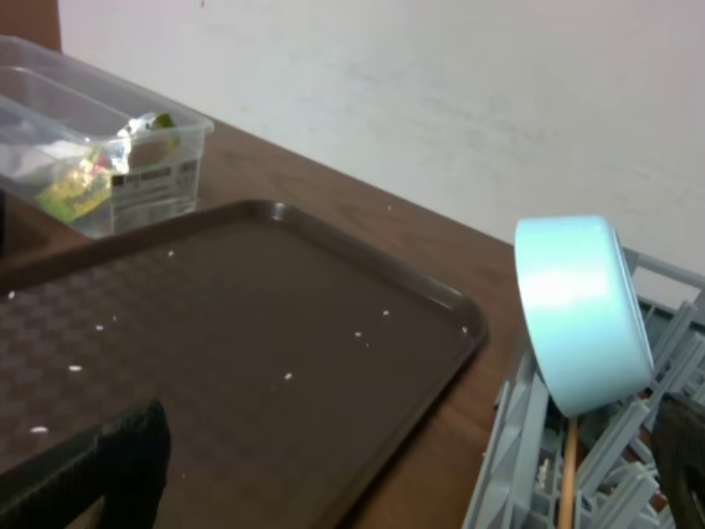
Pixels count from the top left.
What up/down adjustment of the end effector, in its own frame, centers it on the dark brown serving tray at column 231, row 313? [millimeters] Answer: Down: 122 millimetres.
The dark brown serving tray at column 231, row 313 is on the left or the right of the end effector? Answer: Left.
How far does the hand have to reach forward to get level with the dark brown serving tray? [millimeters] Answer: 251 millimetres.
